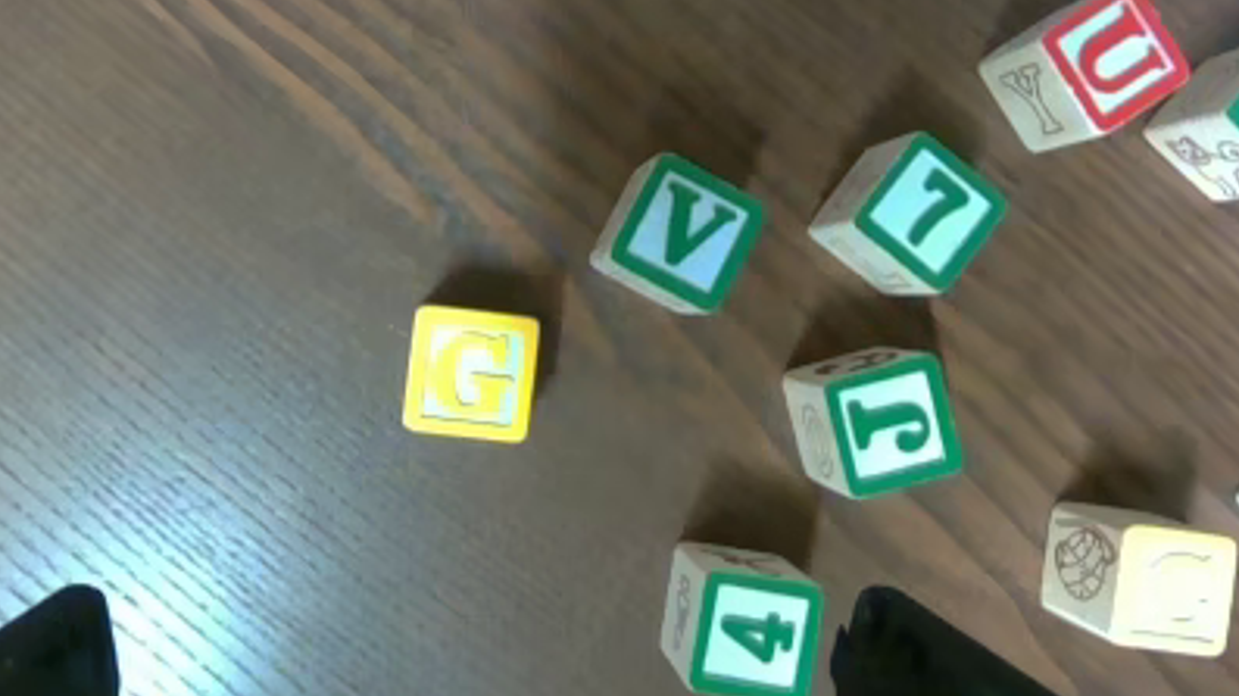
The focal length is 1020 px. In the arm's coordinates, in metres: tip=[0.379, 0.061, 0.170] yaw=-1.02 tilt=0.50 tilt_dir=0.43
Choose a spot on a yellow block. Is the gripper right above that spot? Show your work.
Yellow block: pixel (472, 366)
Where the gripper would land: (420, 439)
Gap right in the picture ≈ 0.012 m
Gap up in the picture ≈ 0.021 m
Picture right, in the arm's axes = (cos(yaw), sin(yaw)) = (cos(-1.02), sin(-1.02)) = (0.523, -0.852)
Picture up, in the arm's axes = (-sin(yaw), cos(yaw)) = (0.852, 0.523)
Move = gap right × picture right + gap up × picture up = 0.012 × (0.523, -0.852) + 0.021 × (0.852, 0.523) = (0.024, 0.001) m
New position = tip + move = (0.379, 0.061) + (0.024, 0.001) = (0.403, 0.062) m
Length of the move = √(0.024² + 0.001²) = 0.024 m
Lined up (within 0.02 m)? 0.024 ≥ 0.02, so no
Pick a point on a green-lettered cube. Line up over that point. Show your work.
Green-lettered cube: pixel (744, 610)
Where the gripper would land: (420, 439)
Gap right in the picture ≈ 0.079 m
Gap up in the picture ≈ -0.038 m
Picture right, in the arm's axes = (cos(yaw), sin(yaw)) = (cos(-1.02), sin(-1.02)) = (0.523, -0.852)
Picture up, in the arm's axes = (-sin(yaw), cos(yaw)) = (0.852, 0.523)
Move = gap right × picture right + gap up × picture up = 0.079 × (0.523, -0.852) + (-0.038) × (0.852, 0.523) = (0.009, -0.087) m
New position = tip + move = (0.379, 0.061) + (0.009, -0.087) = (0.388, -0.026) m
Length of the move = √(0.009² + (-0.087)²) = 0.087 m
Already lined up (within 0.02 m)? 0.087 ≥ 0.02, so no
